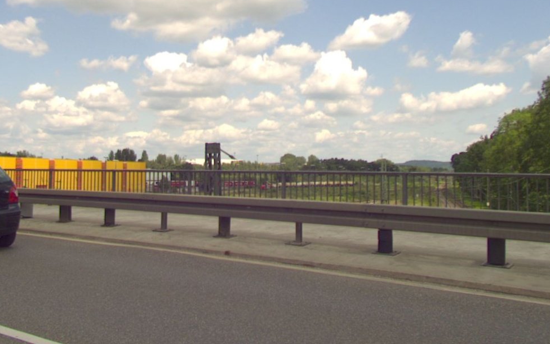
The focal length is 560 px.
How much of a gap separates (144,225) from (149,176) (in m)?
2.93

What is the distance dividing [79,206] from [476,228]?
22.7 ft

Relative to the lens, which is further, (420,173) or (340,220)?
(420,173)

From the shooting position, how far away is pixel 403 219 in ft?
23.7

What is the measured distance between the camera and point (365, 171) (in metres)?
10.6

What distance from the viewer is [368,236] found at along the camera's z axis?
9.32 meters

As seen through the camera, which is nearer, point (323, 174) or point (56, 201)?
point (56, 201)

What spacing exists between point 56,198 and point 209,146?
8.94 metres

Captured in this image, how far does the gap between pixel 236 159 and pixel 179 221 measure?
585cm

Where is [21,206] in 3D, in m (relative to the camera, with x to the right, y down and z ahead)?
(-3.43, 0.46, 7.29)

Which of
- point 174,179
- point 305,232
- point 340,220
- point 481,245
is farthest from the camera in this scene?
point 174,179

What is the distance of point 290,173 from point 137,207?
3.31m

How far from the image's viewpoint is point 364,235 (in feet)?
30.7

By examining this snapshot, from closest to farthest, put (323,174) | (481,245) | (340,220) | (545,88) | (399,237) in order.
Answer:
(340,220), (481,245), (399,237), (323,174), (545,88)

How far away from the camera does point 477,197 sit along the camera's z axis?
9774 millimetres

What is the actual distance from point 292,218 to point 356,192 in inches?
123

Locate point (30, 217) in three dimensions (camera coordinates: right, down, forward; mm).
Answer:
(-3304, 612, 7304)

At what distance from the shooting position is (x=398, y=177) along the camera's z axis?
10.5m

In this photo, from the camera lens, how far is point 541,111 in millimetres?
84352

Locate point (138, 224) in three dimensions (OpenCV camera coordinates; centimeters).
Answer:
(-266, 99, 1076)

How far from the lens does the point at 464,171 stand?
388 inches

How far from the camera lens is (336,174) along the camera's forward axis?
10949 mm

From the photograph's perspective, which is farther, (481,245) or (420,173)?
(420,173)
